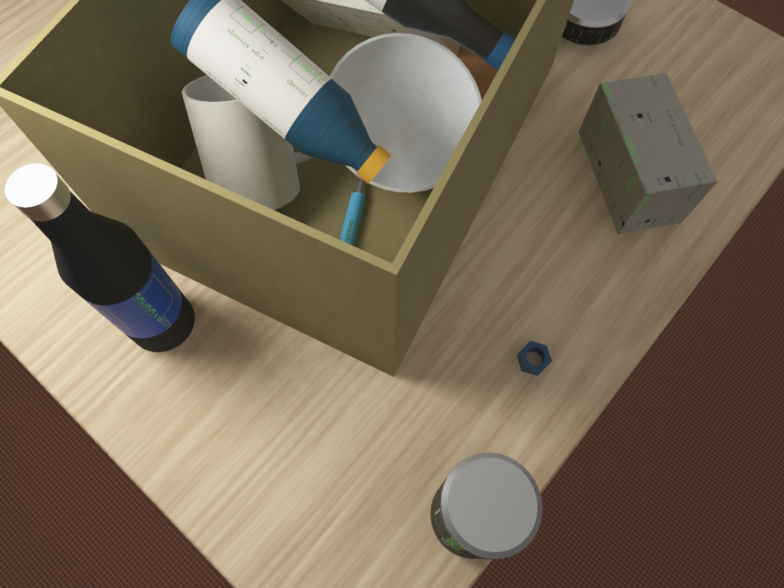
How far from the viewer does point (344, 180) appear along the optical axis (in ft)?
2.093

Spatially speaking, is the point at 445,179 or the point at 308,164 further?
the point at 308,164

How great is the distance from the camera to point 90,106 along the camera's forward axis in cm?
49.3

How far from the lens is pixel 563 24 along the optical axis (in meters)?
0.624

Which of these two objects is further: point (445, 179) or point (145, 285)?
point (145, 285)

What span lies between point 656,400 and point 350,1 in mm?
1164

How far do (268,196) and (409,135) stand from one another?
151 mm

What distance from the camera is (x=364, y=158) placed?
49.4cm

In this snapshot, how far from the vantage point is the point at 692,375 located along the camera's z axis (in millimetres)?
1441

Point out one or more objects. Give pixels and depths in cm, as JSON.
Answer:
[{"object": "bottle", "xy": [276, 83], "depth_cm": 46.3}, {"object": "can", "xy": [487, 507], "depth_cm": 40.2}]

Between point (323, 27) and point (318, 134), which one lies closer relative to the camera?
point (318, 134)

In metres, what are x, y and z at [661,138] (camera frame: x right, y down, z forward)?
(0.247, -0.143, 0.572)

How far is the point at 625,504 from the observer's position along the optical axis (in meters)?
1.330

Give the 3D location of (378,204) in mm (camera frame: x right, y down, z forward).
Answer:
(-13, -90, 627)

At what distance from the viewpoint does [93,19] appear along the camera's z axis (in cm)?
45.9

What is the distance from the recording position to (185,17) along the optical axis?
452 mm

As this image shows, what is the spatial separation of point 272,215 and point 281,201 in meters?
0.212

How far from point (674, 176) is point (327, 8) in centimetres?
37.5
